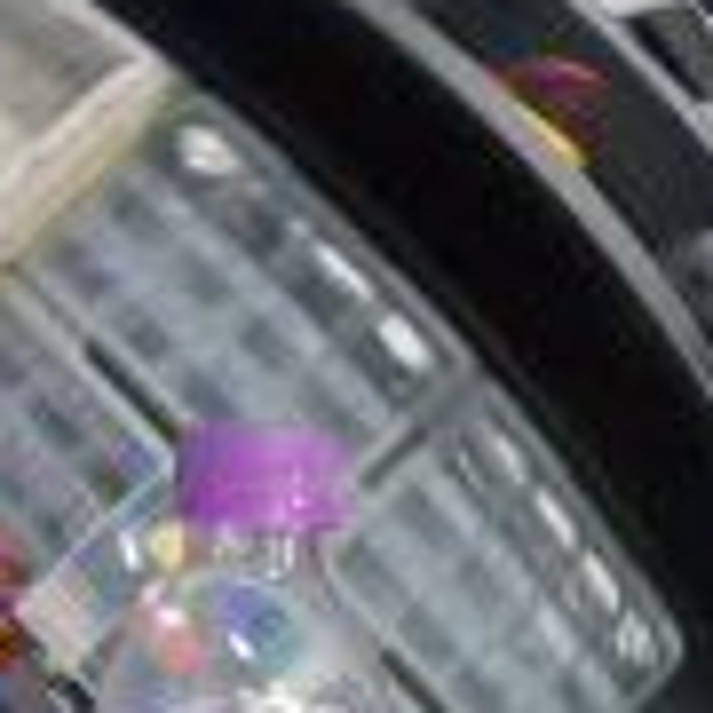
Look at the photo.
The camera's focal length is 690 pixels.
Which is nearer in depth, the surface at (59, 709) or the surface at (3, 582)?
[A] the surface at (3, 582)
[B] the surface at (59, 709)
[B] the surface at (59, 709)
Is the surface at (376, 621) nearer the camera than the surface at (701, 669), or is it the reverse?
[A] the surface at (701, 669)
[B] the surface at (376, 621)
[B] the surface at (376, 621)
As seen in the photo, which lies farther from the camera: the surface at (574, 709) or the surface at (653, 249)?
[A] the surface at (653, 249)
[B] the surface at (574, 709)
[A] the surface at (653, 249)
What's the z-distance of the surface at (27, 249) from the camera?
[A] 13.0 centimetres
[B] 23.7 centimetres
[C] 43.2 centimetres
[C] 43.2 centimetres
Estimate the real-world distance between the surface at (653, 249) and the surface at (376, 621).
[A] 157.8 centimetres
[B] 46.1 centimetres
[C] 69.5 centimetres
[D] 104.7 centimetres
[B] 46.1 centimetres
